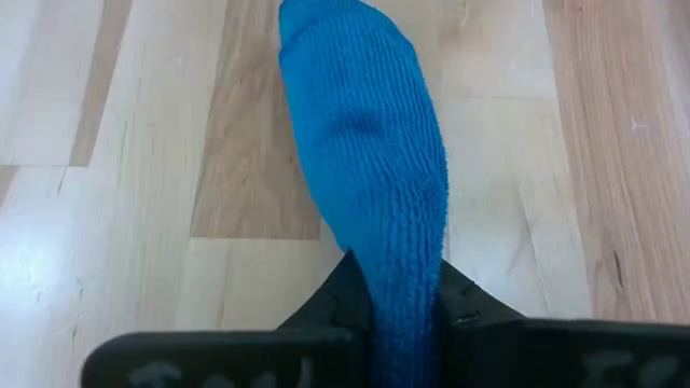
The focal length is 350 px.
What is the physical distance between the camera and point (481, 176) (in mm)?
121

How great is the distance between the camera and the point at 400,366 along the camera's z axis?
0.073 m

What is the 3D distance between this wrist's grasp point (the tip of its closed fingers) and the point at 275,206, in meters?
0.038

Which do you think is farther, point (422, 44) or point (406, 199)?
point (422, 44)

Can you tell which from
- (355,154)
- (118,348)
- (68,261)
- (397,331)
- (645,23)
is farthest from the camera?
(645,23)

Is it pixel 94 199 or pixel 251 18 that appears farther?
pixel 251 18

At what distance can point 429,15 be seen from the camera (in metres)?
0.144

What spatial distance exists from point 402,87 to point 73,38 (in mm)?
142

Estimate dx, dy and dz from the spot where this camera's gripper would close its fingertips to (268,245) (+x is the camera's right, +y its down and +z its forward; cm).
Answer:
(-3.4, -0.2, 0.7)

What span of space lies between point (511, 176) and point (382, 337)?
7.7 centimetres

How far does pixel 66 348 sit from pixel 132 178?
58 mm

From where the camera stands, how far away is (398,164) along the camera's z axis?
0.094m

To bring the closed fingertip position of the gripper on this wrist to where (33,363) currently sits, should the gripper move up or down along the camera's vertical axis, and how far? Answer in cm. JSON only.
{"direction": "down", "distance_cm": 3.3}

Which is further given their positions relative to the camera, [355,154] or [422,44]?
[422,44]

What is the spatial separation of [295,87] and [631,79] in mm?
125

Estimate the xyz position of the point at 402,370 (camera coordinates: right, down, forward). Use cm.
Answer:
(1.3, 3.7, 7.3)

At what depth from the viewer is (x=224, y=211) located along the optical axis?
0.395 feet

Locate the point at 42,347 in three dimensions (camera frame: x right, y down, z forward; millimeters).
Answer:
(-93, 47, 108)

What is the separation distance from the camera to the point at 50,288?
114 mm

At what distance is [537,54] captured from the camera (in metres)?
0.136

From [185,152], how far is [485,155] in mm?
108

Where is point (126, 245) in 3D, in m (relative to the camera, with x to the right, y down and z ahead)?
(-0.073, 0.017, 0.118)

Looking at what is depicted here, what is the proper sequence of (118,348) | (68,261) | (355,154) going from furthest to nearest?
(68,261) → (355,154) → (118,348)

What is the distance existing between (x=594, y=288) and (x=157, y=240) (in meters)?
0.141

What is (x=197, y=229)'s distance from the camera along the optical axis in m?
0.119

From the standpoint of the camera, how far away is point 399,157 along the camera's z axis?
9.5 cm

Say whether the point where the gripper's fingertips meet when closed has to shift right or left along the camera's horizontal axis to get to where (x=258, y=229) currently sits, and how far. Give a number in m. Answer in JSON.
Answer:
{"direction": "left", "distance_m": 0.038}
